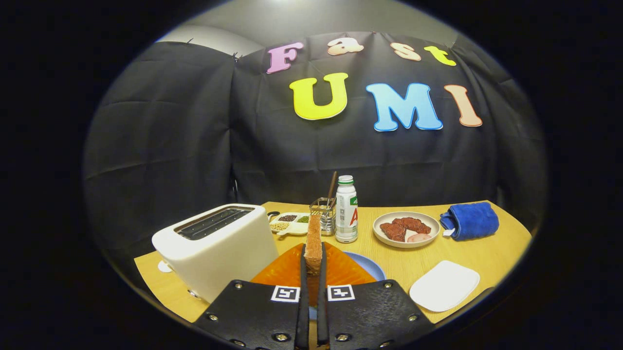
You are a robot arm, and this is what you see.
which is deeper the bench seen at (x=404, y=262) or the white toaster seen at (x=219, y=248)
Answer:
bench
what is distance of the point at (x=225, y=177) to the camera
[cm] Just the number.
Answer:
83.2
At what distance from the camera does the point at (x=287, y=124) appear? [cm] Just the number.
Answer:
74.4
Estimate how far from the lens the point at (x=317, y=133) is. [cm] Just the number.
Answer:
71.9
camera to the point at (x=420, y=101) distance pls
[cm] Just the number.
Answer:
55.6
